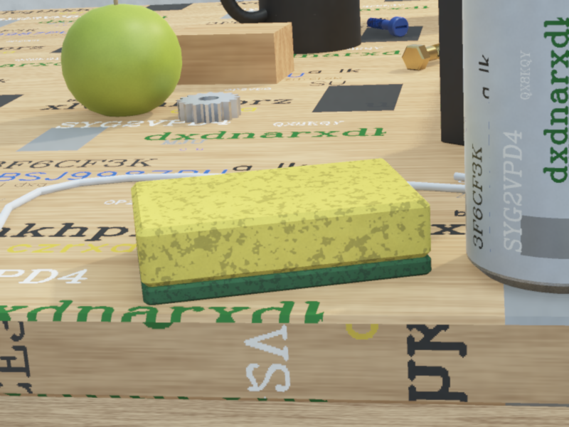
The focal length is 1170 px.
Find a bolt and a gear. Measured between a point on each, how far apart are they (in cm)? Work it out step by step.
Bolt: pixel (419, 55), depth ≈ 74.4 cm
Gear: pixel (209, 107), depth ≈ 63.3 cm
Offset in the image plane ≈ 13.4 cm
Depth offset = 74.4 − 63.3 = 11.1 cm
Straight-line distance = √(offset in the image plane² + depth offset²) = √(13.4² + 11.1²) = 17.4 cm
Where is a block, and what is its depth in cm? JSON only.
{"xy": [236, 53], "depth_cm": 73.5}
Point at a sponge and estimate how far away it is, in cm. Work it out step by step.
Location: (278, 230)
Edges: (137, 244), (430, 215)
Span in pixels = √((430 − 137)² + (244 − 215)²) = 294 px
Real span ≈ 9.5 cm
Distance = focal length × real span / span in pixels = 1170 × 9.5 / 294 = 37.8 cm
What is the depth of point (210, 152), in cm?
57.0
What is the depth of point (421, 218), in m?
0.38
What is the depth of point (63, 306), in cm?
38.0
